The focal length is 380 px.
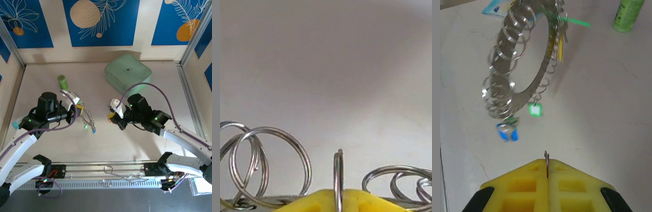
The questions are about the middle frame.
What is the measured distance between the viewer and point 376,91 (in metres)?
0.393

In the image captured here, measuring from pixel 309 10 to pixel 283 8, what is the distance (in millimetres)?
30

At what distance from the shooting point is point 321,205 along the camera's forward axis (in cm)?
8.5

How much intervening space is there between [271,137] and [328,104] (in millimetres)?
65

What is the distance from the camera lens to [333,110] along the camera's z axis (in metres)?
0.375

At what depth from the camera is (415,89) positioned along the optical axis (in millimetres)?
400

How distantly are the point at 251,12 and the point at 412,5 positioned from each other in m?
0.194

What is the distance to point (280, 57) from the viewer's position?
0.395 metres

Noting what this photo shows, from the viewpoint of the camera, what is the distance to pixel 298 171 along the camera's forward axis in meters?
0.342

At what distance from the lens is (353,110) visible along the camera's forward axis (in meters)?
0.378

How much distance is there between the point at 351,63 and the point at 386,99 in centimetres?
5.4

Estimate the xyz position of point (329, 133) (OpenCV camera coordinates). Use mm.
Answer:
(3, 25, 363)

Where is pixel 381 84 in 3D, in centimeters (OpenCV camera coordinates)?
(5.8, -2.3, 39.8)

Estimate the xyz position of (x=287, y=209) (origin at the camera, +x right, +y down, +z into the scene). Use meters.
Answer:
(-0.008, 0.022, 0.084)

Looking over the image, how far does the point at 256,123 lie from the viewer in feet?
1.171

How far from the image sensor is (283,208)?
0.084 metres
